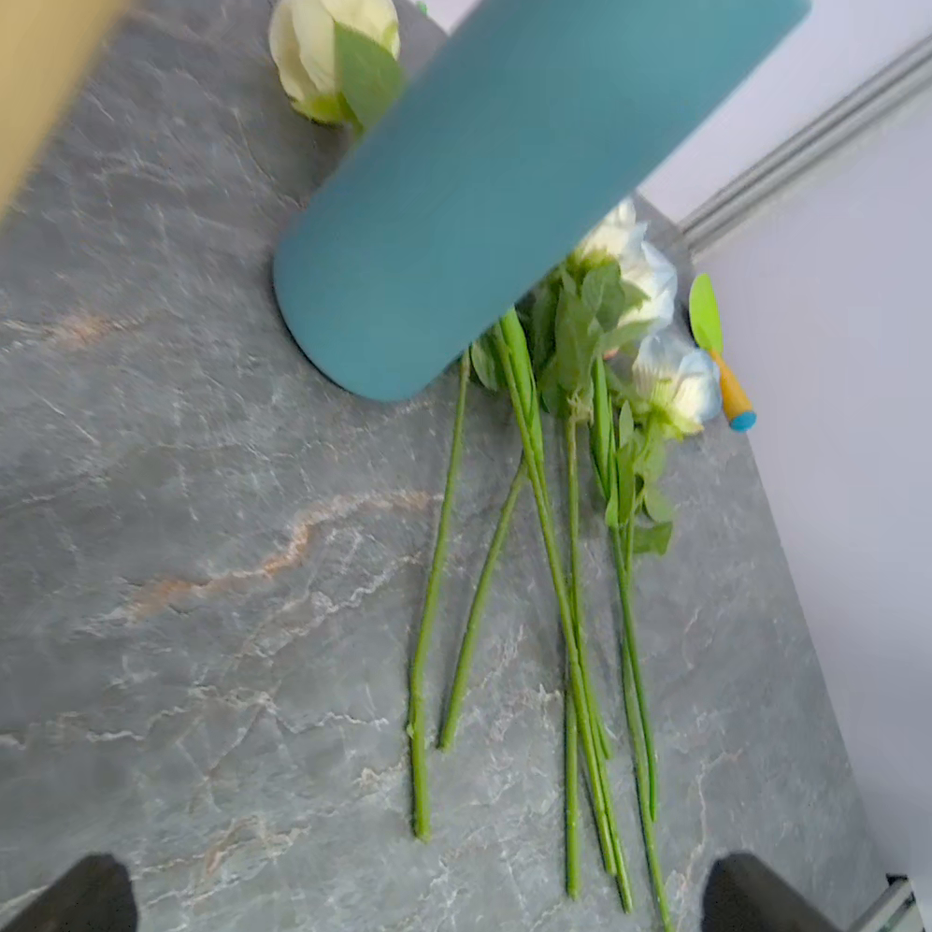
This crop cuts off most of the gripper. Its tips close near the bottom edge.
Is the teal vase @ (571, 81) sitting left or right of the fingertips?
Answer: right
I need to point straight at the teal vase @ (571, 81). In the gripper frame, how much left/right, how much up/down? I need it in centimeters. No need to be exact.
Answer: right by 5 and up by 12
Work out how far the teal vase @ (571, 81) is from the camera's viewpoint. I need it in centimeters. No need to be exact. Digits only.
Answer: 20
